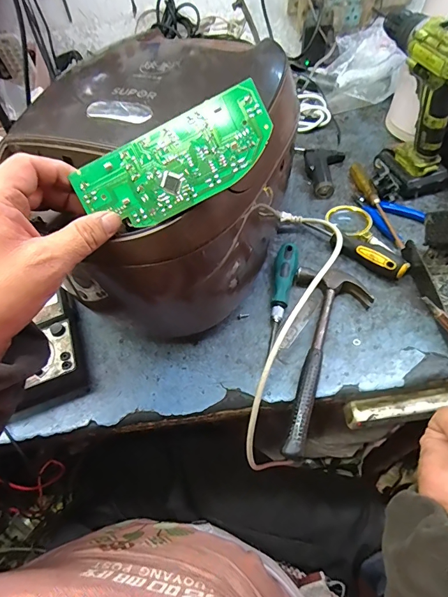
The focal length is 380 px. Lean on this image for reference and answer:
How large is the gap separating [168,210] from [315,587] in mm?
543

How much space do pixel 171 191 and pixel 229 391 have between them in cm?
25.0

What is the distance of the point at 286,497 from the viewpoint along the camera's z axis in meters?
0.532

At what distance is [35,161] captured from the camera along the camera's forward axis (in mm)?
269

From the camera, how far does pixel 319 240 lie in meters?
0.584

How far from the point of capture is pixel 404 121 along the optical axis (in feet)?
2.377

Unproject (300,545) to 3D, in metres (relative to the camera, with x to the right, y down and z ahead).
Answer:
(0.107, 0.344, 0.529)

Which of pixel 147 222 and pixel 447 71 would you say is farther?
pixel 447 71

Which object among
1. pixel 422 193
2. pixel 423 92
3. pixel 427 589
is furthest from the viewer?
pixel 422 193

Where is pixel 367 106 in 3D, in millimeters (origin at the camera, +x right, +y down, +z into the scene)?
(303, -405, 799)

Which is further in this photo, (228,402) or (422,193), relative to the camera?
(422,193)

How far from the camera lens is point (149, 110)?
0.338 m

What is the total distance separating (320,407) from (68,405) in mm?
606

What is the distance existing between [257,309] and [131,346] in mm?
172

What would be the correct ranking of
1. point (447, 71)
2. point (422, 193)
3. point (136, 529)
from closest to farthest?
point (136, 529), point (447, 71), point (422, 193)

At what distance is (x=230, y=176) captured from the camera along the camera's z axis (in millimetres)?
289

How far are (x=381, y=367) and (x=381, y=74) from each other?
645 millimetres

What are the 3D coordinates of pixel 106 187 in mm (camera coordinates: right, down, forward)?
(-90, -85, 293)

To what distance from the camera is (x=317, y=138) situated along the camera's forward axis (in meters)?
0.749

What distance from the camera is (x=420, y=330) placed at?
476 millimetres

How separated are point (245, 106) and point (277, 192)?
25.9 centimetres

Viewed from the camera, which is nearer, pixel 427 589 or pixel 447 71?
pixel 427 589

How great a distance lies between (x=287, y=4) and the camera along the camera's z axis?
817 millimetres
